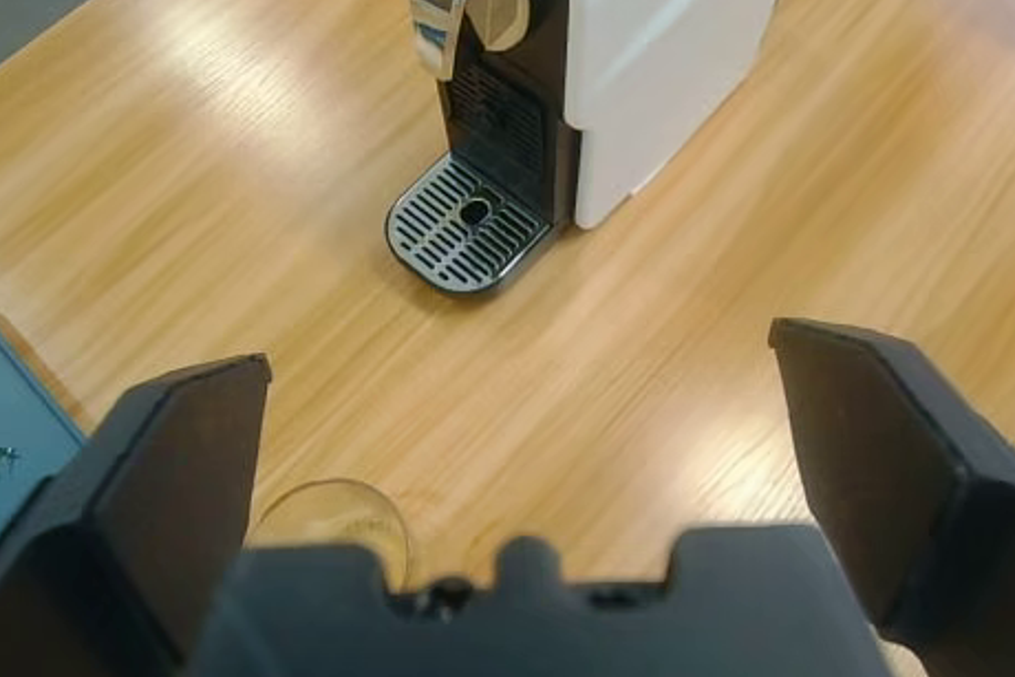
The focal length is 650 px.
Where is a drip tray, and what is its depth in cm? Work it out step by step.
Location: (457, 228)
Opposite edges: (409, 192), (513, 270)
Apparent size = sqrt((513 - 409)^2 + (270 - 192)^2) = 130 px
Real size ≈ 8.1 cm
Distance = focal length * real size / apparent size = 650 * 8.1 / 130 = 40.5 cm
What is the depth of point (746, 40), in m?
0.40
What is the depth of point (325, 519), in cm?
36.1
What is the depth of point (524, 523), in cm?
35.7
